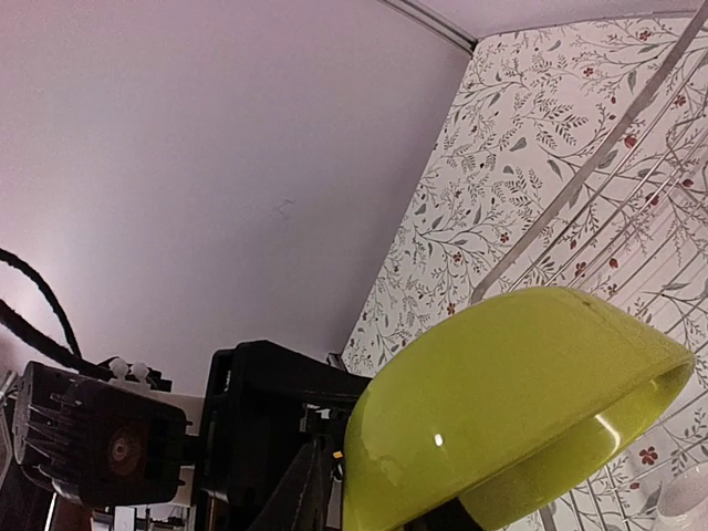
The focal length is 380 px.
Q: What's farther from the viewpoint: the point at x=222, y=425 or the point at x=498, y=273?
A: The point at x=498, y=273.
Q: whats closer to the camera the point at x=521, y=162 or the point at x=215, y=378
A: The point at x=215, y=378.
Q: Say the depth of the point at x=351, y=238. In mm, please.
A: 747 millimeters.
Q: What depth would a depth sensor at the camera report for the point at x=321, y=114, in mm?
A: 642 millimeters.
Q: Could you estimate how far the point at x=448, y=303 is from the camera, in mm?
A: 526 millimeters.
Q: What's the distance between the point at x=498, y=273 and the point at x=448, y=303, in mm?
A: 99 millimeters.
